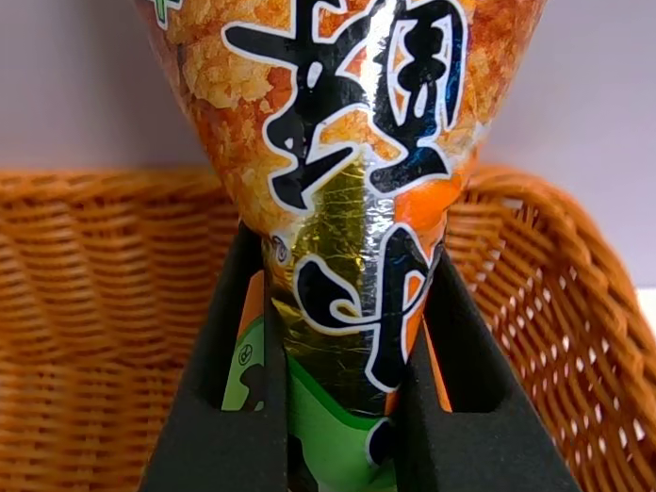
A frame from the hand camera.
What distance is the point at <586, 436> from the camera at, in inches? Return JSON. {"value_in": 7.4}
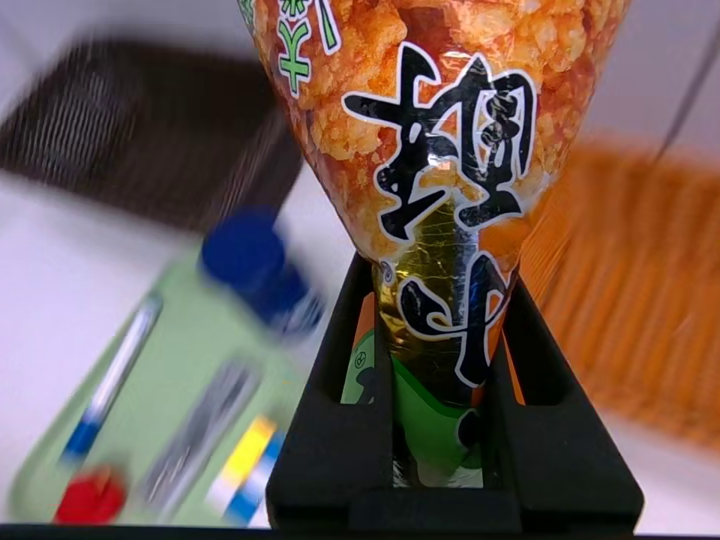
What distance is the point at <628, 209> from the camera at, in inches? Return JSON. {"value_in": 14.4}
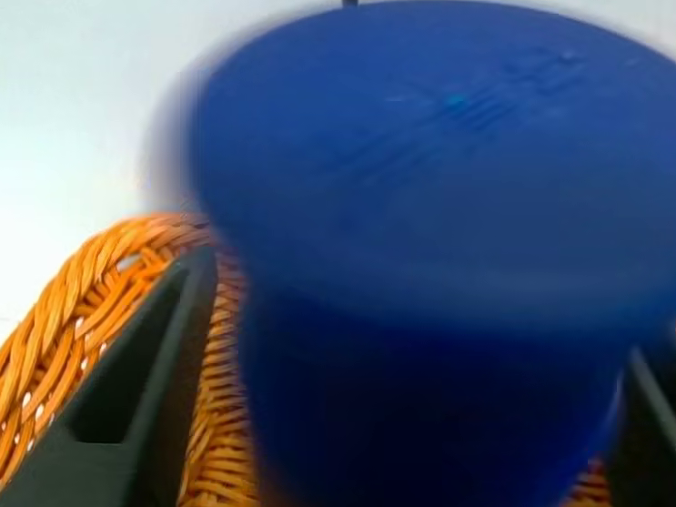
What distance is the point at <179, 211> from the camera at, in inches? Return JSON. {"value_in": 8.1}
